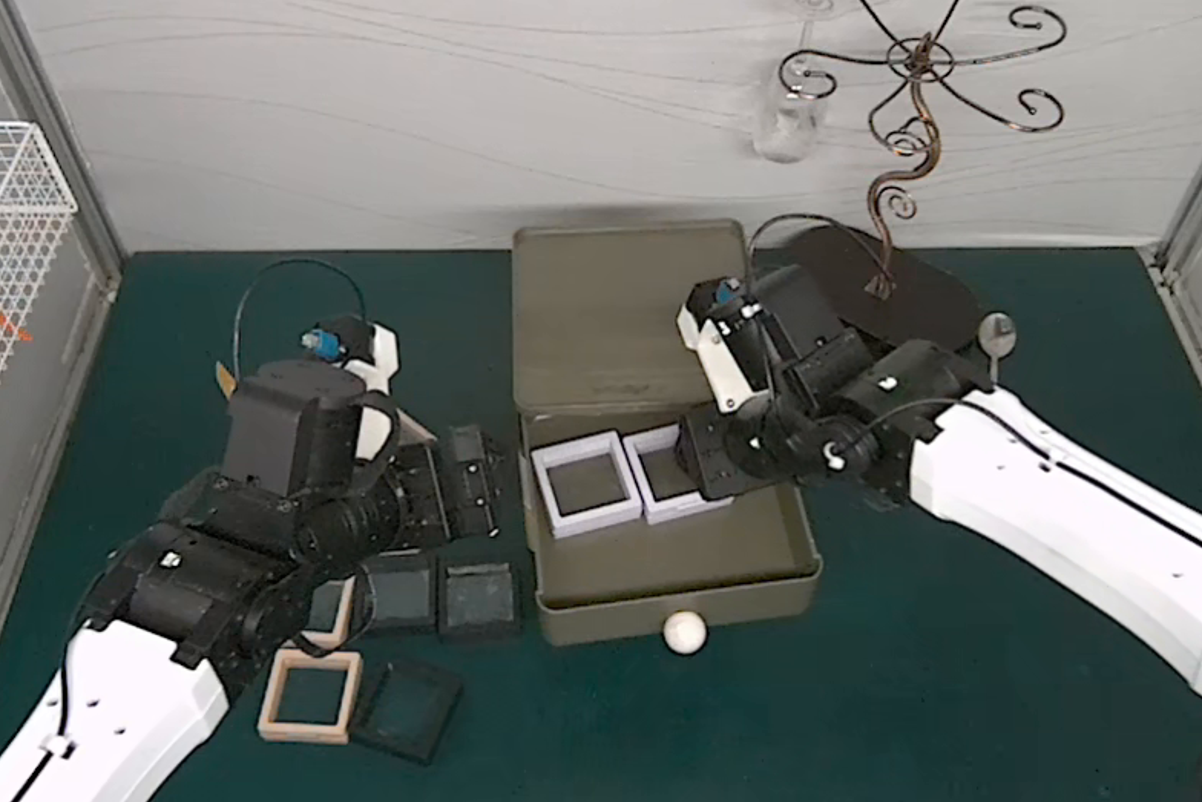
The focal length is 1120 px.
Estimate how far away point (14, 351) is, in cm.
74.2
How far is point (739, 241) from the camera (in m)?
0.96
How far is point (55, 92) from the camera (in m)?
1.09
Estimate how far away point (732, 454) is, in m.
0.76
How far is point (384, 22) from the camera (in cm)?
105.2
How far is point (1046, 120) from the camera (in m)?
0.88
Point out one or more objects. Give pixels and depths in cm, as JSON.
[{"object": "brown metal jewelry stand", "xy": [873, 285], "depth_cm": 118.7}]
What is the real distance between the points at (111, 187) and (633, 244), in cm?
59.7
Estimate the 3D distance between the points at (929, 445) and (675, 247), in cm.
41.9
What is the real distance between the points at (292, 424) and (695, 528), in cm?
38.5
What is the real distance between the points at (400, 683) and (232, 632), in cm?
43.0
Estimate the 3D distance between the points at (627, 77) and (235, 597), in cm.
73.7
